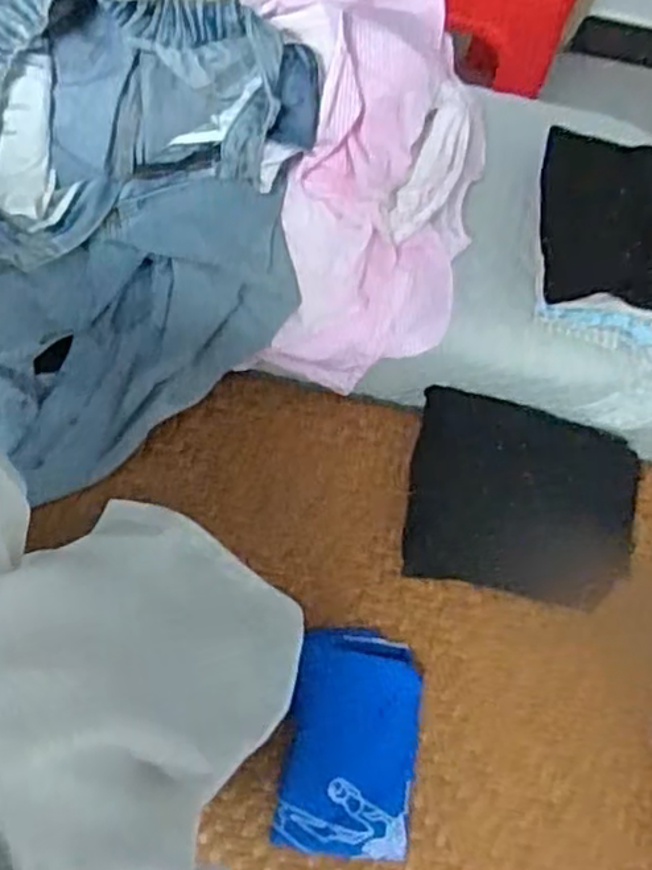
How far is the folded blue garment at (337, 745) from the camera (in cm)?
81.2
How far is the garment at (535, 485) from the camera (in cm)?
88.3
